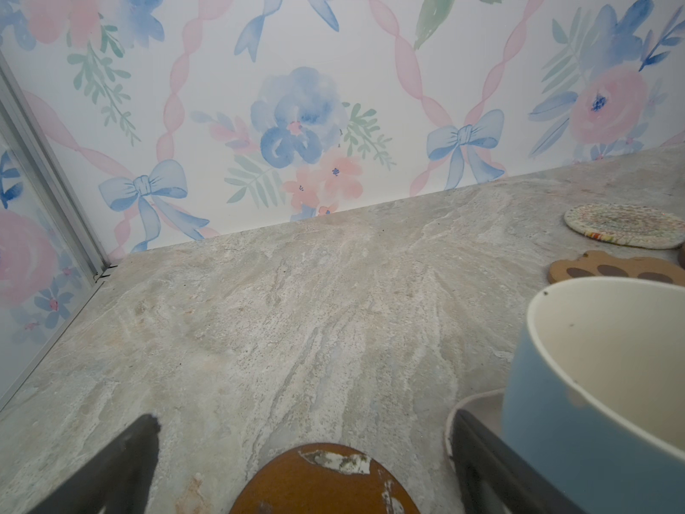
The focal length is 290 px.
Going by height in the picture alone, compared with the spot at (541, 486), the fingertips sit higher.
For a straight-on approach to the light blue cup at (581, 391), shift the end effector 0.087 m right and 0.016 m up.
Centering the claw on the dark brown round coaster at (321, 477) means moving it 0.014 m right and 0.091 m down.
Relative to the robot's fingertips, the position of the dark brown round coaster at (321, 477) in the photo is lower.
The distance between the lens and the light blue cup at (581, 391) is 0.087 m.
